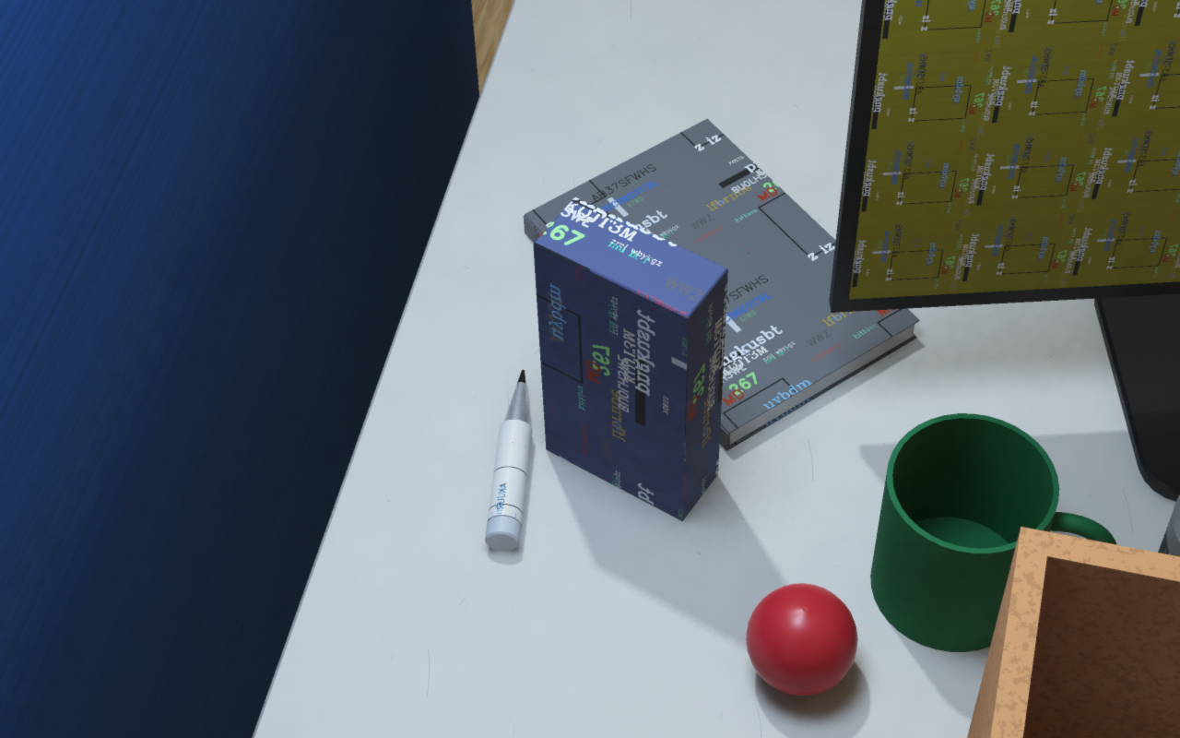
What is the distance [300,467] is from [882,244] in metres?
0.563

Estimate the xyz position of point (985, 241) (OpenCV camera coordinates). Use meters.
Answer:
(0.205, -0.066, 1.069)

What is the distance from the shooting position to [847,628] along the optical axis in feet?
3.384

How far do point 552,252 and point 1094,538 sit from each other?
30.6 cm

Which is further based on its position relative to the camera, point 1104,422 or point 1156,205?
point 1104,422

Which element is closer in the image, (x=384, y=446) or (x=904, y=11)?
(x=904, y=11)

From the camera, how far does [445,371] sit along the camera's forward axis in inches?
47.16

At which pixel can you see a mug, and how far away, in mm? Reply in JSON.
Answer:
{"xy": [963, 505], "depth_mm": 1112}

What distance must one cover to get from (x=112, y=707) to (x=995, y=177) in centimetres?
57.6

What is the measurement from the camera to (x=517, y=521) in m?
1.113

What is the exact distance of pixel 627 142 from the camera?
131.0cm

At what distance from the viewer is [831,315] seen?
47.10 inches

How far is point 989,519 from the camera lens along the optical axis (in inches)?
43.76

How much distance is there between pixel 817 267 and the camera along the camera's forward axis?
48.01 inches

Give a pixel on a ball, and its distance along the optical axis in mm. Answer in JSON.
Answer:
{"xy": [801, 639], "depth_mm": 1020}

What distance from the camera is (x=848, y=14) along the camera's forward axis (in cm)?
138.1

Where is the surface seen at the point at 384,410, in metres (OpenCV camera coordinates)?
(-0.118, 0.024, 1.181)

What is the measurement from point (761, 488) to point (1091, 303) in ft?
0.790

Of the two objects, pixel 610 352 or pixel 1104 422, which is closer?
pixel 610 352
